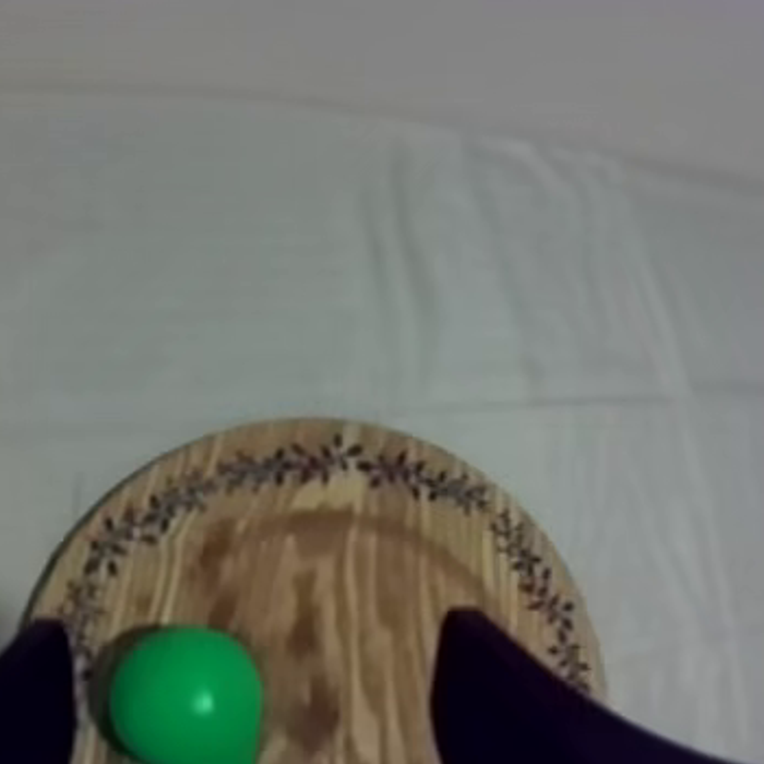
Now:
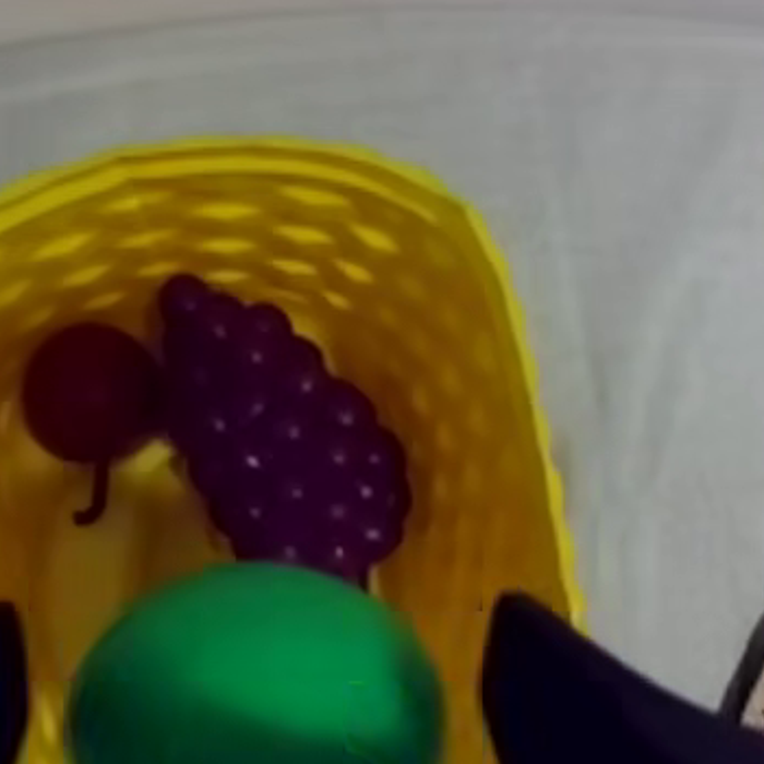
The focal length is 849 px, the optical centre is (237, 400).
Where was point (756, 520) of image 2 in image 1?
[65, 457]
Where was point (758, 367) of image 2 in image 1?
[83, 342]
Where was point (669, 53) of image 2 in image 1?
[65, 116]
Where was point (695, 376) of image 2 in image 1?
[21, 345]
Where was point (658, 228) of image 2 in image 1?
[12, 239]
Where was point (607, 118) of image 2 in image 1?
out of view
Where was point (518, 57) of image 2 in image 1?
out of view
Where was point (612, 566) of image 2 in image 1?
out of view
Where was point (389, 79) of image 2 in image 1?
out of view
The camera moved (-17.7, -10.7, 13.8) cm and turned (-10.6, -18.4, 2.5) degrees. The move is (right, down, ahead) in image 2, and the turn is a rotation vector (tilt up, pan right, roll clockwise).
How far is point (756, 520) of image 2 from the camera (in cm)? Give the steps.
In image 1: (65, 457)
Lens distortion: too large to triangulate
Depth by eye ≈ 32.3 cm
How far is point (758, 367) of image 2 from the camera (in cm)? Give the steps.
In image 1: (83, 342)
Lens distortion: too large to triangulate
Depth by eye ≈ 33.7 cm
